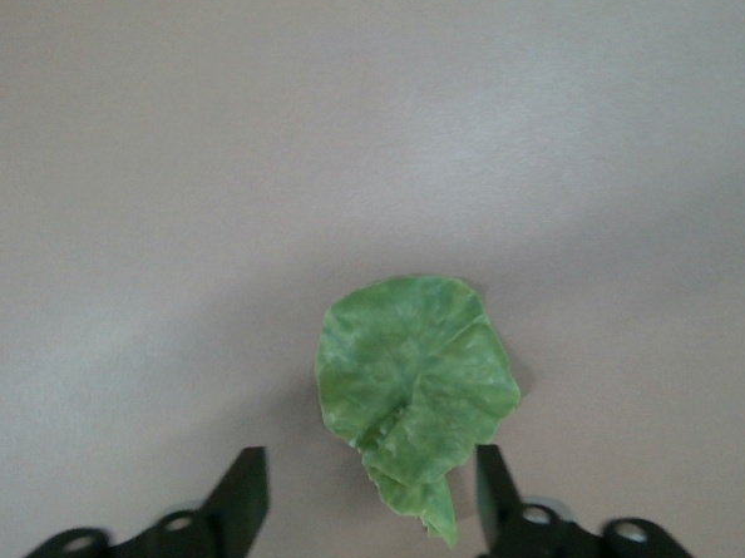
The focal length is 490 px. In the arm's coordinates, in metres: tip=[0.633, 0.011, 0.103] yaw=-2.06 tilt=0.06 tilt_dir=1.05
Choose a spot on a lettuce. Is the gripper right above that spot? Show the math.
Lettuce: pixel (417, 384)
Going straight down, the gripper lands at: (394, 370)
Offset right in the picture: about 0.013 m
Offset up in the picture: about -0.007 m
Picture right, in the arm's axes = (cos(yaw), sin(yaw)) = (cos(-2.06), sin(-2.06)) = (-0.470, -0.883)
Picture up, in the arm's axes = (-sin(yaw), cos(yaw)) = (0.883, -0.470)
Move = offset right * picture right + offset up * picture up = 0.013 * (-0.470, -0.883) + (-0.007) * (0.883, -0.470) = (-0.012, -0.008) m
New position = tip + move = (0.633, 0.011) + (-0.012, -0.008) = (0.621, 0.003) m
Distance to move = sqrt((-0.012)^2 + (-0.008)^2) = 0.014 m
Lined up (within 0.02 m)? 0.014 < 0.02, so yes
